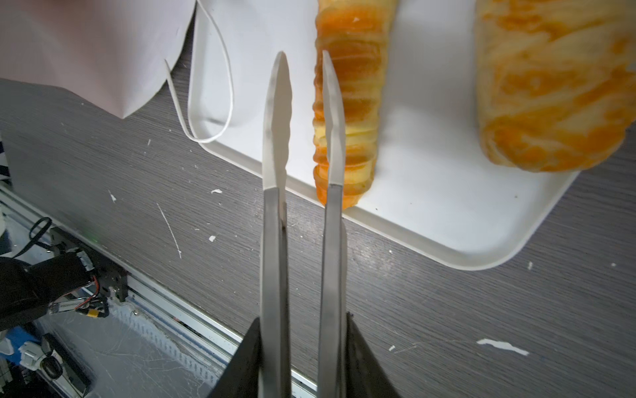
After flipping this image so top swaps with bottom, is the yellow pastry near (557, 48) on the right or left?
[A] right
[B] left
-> A
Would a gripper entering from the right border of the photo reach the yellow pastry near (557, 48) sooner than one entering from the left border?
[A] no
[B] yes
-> B
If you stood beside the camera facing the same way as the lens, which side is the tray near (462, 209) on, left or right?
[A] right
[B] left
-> A
